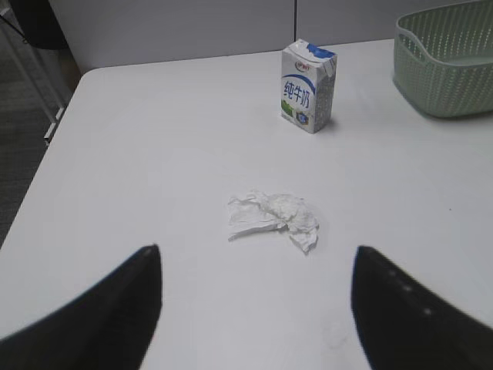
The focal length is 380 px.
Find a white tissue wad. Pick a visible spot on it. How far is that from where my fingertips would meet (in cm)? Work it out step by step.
Where the fingertips would meet: at (255, 284), depth ≈ 12.0 cm
White tissue wad: at (259, 212), depth ≈ 43.4 cm
Ahead = object depth − fingertip depth = 43.4 − 12.0 = 31.4 cm
Right of the fingertips ≈ 1.2 cm
Down from the fingertips ≈ 1.0 cm
Distance = √(ahead² + right² + down²) = √(31.4² + 1.2² + 1.0²) = 31.4 cm
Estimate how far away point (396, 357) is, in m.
0.088
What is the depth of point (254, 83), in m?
0.623
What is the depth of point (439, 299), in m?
0.087
